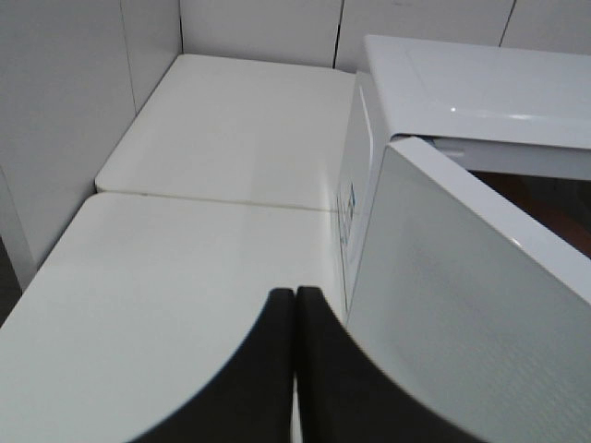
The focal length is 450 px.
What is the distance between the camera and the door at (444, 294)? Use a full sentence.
Looking through the camera, the door at (444, 294) is about 33.1 cm away.
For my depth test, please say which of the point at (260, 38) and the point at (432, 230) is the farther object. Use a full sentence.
Depth comparison of the point at (260, 38) and the point at (432, 230): the farther is the point at (260, 38).
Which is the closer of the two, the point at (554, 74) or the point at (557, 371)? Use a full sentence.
Weighing the point at (554, 74) against the point at (557, 371) for camera distance, the nearer is the point at (557, 371).
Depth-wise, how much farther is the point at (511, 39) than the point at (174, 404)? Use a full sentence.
The depth offset of the point at (511, 39) relative to the point at (174, 404) is 66.2 cm.
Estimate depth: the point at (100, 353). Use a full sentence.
The estimated depth of the point at (100, 353) from the camera is 45.1 cm.
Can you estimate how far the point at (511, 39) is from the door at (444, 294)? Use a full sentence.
The direct distance between the door at (444, 294) and the point at (511, 39) works out to 95.7 cm.
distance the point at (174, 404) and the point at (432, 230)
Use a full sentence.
Between the point at (174, 404) and the point at (432, 230), the distance is 27.8 cm.
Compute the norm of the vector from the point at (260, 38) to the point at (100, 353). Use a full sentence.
The Euclidean distance from the point at (260, 38) to the point at (100, 353) measures 83.3 cm.
